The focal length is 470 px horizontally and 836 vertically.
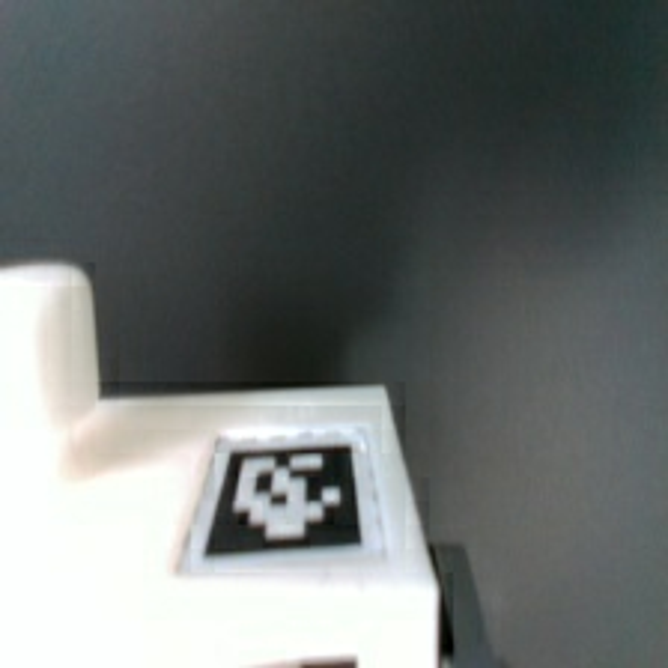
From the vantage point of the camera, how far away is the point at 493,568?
122 millimetres

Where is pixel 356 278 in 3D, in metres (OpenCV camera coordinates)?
(0.004, -0.006, 0.109)

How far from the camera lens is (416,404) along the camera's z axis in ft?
0.37

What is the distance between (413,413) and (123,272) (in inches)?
2.81

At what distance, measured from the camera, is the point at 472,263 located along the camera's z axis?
10.6cm

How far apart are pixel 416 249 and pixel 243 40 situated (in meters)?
0.04

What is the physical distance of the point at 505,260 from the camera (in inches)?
4.17

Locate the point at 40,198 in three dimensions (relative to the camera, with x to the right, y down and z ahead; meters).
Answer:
(-0.068, -0.017, 0.108)

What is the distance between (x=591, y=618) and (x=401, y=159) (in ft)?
0.28

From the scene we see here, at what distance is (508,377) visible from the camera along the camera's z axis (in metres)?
0.11

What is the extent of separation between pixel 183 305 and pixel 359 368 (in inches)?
1.69

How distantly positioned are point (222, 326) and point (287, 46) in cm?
4.0

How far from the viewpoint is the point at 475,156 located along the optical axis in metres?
0.10

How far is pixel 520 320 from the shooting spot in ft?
0.36

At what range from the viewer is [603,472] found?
115 mm

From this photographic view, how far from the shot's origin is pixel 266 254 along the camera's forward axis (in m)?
0.11

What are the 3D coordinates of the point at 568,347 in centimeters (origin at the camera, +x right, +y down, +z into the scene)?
(5.3, 0.2, 10.9)
